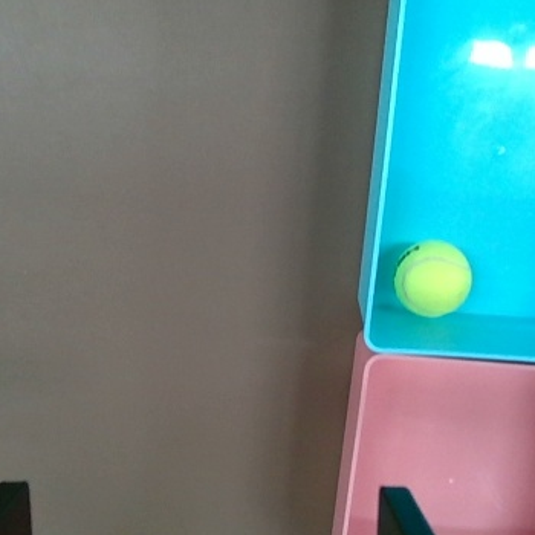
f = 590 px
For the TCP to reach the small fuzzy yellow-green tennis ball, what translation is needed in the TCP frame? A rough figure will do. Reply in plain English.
To touch the small fuzzy yellow-green tennis ball, the robot must shift its gripper 170 mm right, 26 mm up and 339 mm forward.

